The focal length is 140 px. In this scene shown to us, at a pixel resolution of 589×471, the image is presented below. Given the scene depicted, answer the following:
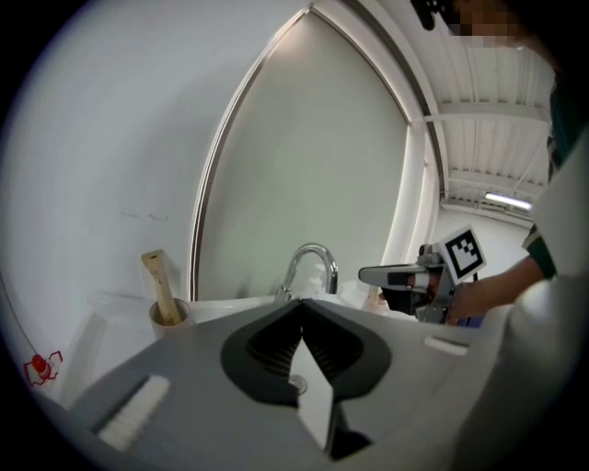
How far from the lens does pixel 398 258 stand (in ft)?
3.857

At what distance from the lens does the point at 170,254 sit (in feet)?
0.773

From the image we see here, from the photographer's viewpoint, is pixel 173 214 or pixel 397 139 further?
pixel 397 139

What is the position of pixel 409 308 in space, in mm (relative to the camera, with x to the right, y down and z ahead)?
(196, 131, 184)

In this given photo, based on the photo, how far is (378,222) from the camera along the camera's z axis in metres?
1.027

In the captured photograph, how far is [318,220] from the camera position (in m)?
0.646

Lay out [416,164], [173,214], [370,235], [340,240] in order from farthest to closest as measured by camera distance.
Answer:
[416,164]
[370,235]
[340,240]
[173,214]

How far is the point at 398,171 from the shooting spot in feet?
3.653

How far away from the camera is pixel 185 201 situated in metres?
0.235

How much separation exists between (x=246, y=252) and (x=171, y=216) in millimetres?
289

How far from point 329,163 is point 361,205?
36.9 centimetres

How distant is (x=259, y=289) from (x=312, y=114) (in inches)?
31.25

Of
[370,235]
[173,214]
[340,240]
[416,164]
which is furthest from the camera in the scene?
[416,164]

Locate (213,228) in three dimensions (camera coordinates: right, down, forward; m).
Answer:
(-0.264, -0.015, 0.407)

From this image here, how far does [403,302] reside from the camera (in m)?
0.191

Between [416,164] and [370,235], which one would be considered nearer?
[370,235]

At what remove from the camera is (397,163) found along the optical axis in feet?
3.522

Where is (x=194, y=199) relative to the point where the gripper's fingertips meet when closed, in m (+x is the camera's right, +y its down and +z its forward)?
(-0.221, -0.125, 0.139)

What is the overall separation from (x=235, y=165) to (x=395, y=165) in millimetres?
1357

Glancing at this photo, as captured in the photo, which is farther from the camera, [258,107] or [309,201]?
[309,201]

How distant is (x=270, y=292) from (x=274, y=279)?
6.9 cm

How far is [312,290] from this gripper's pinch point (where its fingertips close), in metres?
0.323

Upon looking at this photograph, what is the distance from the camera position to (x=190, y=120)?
19.5cm

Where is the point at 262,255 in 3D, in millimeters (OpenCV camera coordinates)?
(-130, 86, 524)

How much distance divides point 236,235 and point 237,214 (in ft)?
0.238

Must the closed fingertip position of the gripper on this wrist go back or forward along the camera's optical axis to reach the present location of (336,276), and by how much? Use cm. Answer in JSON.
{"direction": "forward", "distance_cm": 13.9}

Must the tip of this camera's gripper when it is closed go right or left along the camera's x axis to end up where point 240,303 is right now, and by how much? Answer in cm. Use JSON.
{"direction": "left", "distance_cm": 15.8}
